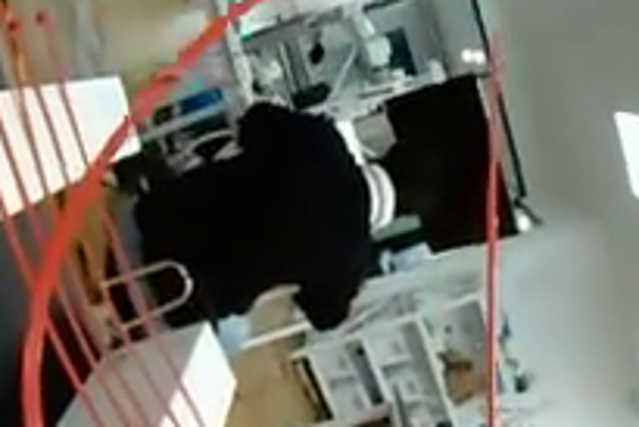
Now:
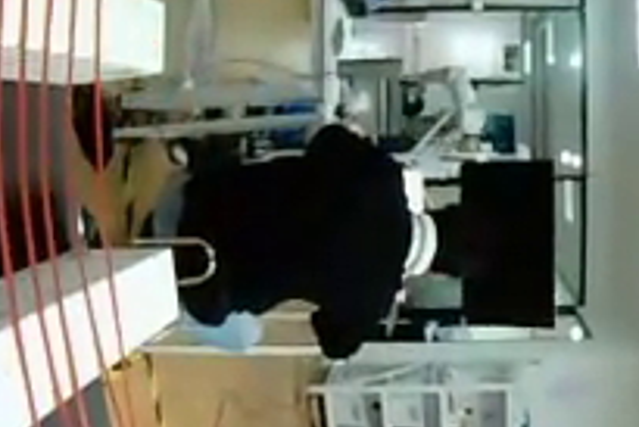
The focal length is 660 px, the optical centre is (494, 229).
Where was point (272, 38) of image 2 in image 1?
[153, 28]
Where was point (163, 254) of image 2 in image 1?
[205, 329]
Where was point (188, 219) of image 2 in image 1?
[150, 245]
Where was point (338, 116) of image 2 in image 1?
[257, 93]
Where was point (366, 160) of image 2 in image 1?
[306, 133]
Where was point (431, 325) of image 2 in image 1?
[385, 256]
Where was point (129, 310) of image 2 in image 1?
[204, 406]
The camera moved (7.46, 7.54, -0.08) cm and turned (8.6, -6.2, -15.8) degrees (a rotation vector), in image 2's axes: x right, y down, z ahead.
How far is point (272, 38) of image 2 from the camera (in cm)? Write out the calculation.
In image 1: (153, 28)
Lens distortion: too large to triangulate
Estimated depth ≈ 381.0 cm
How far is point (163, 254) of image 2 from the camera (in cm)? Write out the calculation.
In image 1: (205, 329)
Lens distortion: too large to triangulate
Estimated depth ≈ 50.4 cm
